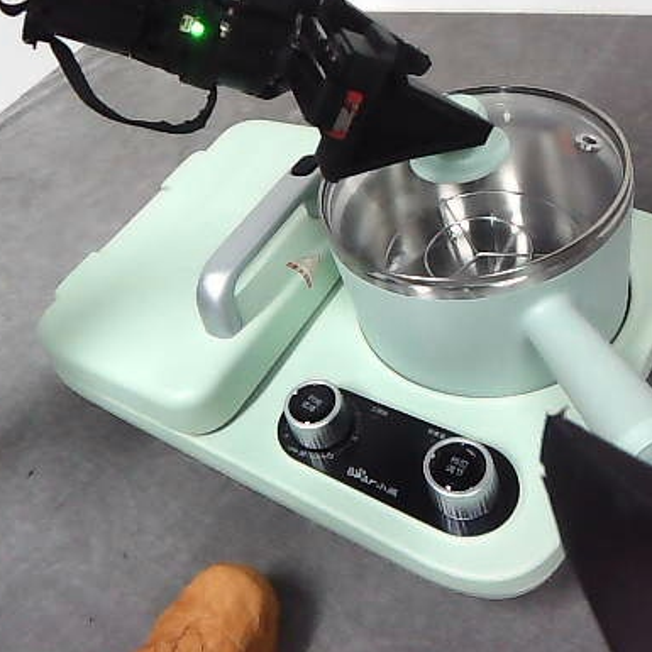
fingertip-to-potato located at (214,624) distance (cm): 29.2
remaining stroke from fingertips to the steamer located at (491,303) (cm): 21.8
sideways offset of the steamer located at (491,303) from fingertips (cm): right by 10.7
claw tip to the lid located at (500,180) distance (cm): 31.2
